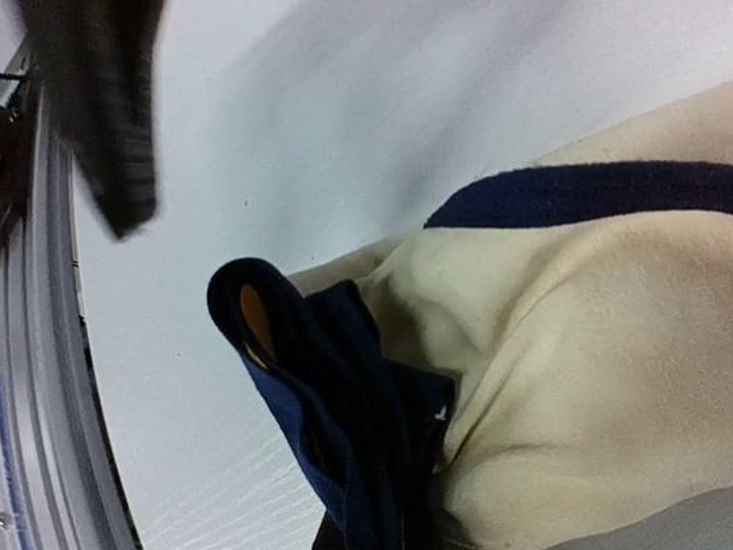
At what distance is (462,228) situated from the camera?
7.9cm

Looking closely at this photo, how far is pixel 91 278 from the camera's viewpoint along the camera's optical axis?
0.638 ft

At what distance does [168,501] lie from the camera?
0.136 metres

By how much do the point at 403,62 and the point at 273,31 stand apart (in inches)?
2.87

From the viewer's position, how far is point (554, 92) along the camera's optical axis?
0.106 m

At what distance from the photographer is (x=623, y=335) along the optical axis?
6.0 cm

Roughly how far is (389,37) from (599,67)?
2.71 inches

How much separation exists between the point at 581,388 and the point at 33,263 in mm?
268

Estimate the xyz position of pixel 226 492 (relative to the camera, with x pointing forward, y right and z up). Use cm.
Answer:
(12.5, -4.2, -6.5)

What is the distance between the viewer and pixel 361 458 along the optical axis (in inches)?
2.95

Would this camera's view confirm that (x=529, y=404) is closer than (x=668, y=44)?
Yes

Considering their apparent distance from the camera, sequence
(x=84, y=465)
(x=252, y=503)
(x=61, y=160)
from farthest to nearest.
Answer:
(x=61, y=160) > (x=84, y=465) > (x=252, y=503)

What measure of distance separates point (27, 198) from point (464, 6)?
0.280m

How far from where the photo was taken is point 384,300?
95 millimetres

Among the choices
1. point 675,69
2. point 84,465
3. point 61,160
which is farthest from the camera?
point 61,160

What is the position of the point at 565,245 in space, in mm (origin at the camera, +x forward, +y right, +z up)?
(66, 30, 4)

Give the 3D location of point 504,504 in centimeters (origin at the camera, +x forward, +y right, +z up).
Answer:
(6.8, 2.3, -3.8)

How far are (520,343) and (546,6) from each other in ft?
0.336

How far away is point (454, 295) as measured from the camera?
3.17 inches

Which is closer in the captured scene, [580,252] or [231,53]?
[580,252]

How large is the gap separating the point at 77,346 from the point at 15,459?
77 mm

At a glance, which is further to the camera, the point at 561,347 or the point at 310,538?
the point at 310,538

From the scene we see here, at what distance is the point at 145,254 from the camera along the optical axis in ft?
0.570
